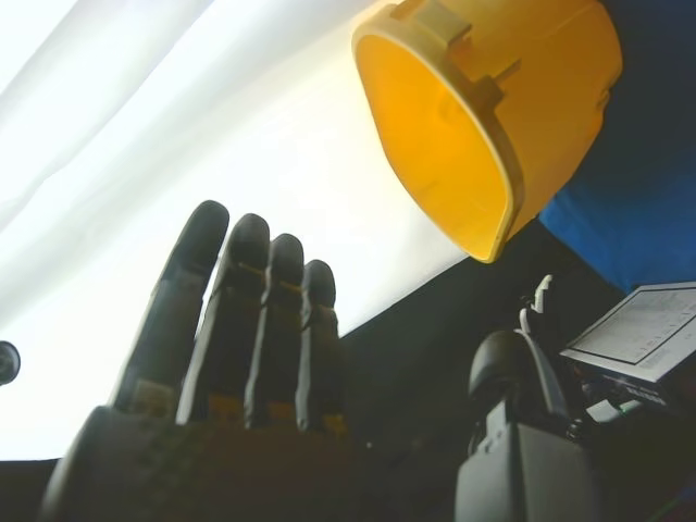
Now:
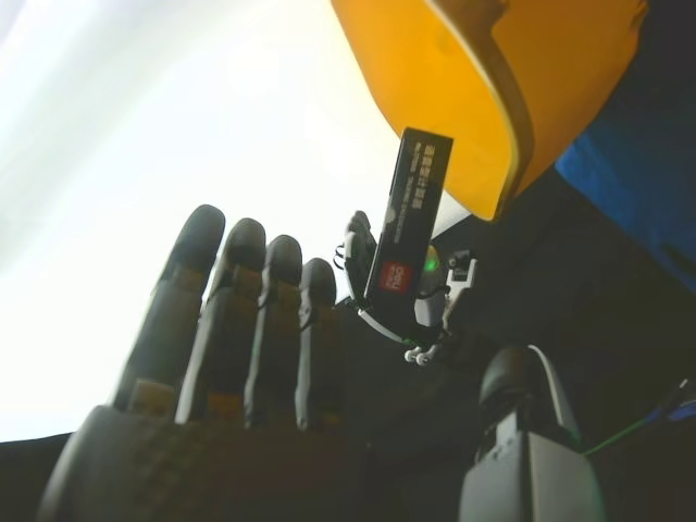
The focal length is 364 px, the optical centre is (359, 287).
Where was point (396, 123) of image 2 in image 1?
[403, 174]
